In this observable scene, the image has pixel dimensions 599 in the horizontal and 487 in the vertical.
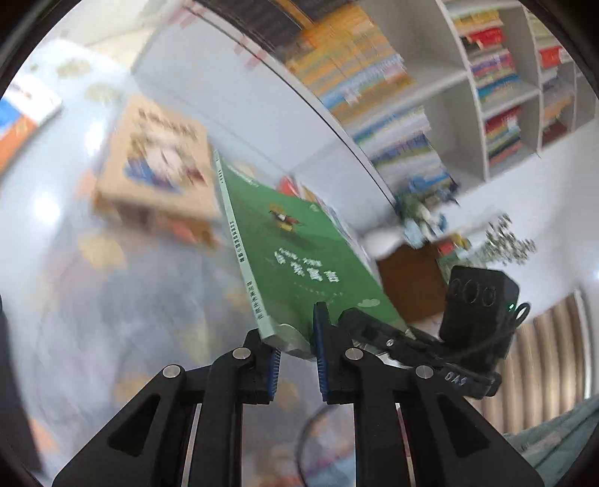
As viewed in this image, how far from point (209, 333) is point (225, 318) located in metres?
0.03

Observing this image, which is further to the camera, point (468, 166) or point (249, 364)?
point (468, 166)

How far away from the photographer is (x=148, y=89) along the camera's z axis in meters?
0.29

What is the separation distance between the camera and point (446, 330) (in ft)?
0.56

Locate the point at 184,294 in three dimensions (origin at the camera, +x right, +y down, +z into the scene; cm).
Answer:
(-12.9, 5.1, 23.7)

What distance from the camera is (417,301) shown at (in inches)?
28.20

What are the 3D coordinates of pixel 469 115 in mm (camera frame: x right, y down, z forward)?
(533, -415, 469)

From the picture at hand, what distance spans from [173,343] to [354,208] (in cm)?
65.9

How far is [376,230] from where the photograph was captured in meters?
0.77

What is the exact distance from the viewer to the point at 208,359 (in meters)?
0.22

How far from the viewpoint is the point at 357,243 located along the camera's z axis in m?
0.74

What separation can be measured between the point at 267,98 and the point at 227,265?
13.55 inches

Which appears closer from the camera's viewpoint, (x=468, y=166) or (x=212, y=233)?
(x=212, y=233)

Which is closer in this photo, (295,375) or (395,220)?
(295,375)

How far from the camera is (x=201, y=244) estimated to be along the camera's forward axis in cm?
28.4

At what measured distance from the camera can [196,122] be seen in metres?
0.35

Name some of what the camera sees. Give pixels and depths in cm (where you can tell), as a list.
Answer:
- tan book (161,161): 25.9 cm
- thin green book (299,244)

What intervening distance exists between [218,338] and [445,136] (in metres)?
0.97
